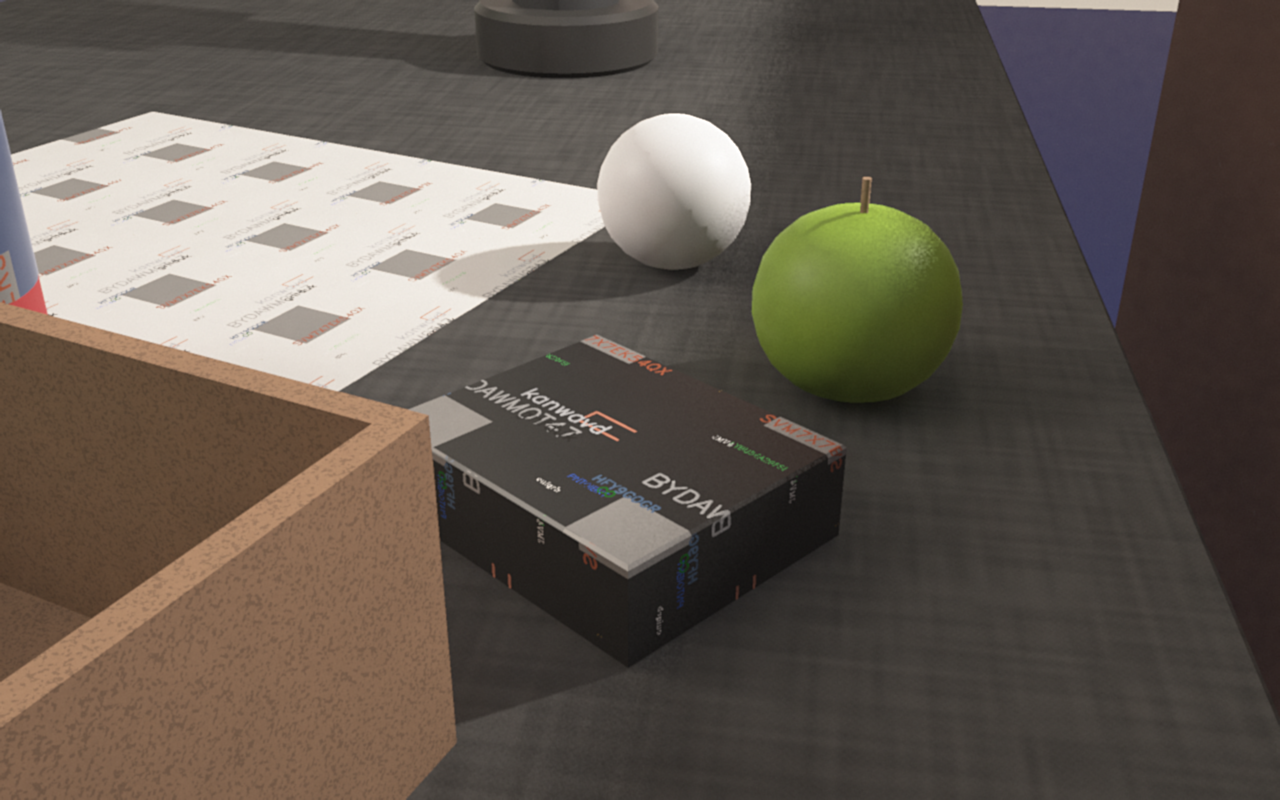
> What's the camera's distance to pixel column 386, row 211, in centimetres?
Roughly 53.6cm
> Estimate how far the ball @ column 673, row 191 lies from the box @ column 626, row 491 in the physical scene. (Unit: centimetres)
Roughly 18.1cm
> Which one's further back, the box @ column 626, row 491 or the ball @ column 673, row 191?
The ball
